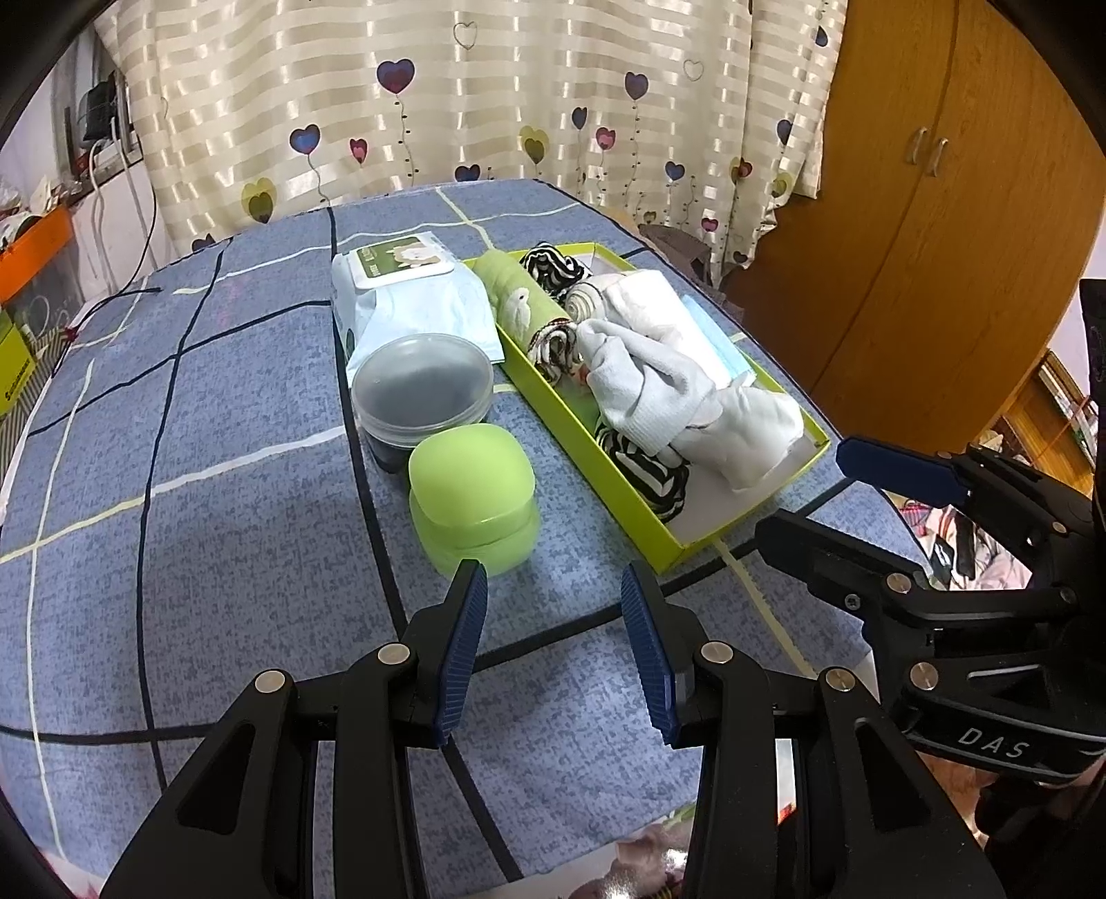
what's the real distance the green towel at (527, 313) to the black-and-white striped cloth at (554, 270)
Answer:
approx 73 millimetres
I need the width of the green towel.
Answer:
About 36 millimetres.
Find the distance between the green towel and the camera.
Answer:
About 246 millimetres from the camera.
